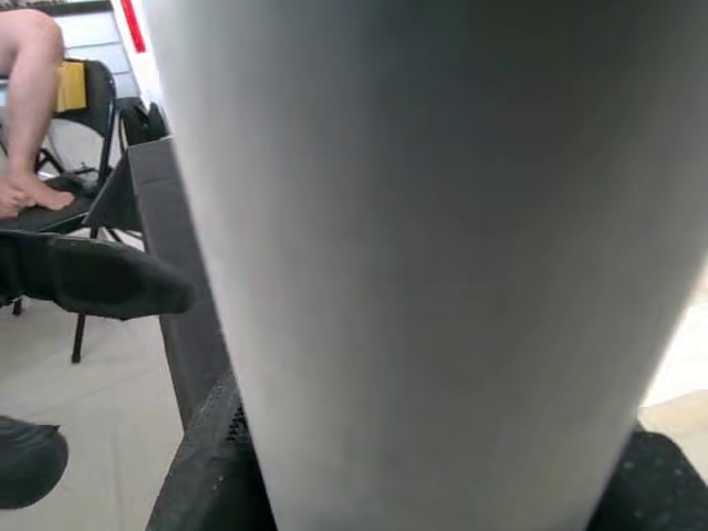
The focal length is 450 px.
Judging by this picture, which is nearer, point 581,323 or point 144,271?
point 581,323

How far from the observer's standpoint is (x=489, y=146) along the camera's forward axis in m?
0.032

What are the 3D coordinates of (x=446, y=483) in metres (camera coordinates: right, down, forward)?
(0.011, 0.026, 0.052)

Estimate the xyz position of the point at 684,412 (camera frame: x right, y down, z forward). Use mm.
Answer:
(143, 65, 191)

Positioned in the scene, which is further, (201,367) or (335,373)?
(201,367)

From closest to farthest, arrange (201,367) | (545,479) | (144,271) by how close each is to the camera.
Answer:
(545,479), (144,271), (201,367)

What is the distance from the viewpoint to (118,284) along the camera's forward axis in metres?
0.146

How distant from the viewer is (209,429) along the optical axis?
0.213 feet

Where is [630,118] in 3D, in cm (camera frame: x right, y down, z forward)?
(2.0, -1.0, 3.2)

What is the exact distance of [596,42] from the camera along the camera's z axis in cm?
3.0

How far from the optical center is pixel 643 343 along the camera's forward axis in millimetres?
46

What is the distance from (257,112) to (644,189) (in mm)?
31

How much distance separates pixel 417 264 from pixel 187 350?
26.5 centimetres

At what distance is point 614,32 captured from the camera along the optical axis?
29mm

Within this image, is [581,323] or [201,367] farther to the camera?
[201,367]

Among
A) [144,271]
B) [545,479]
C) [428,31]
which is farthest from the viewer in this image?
[144,271]

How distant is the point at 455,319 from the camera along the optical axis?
0.130 feet

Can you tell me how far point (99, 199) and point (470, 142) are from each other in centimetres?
81.9

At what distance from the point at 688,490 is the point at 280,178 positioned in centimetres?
6.8

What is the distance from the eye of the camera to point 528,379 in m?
0.043

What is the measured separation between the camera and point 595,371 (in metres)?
0.045

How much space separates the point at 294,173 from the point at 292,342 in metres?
0.018
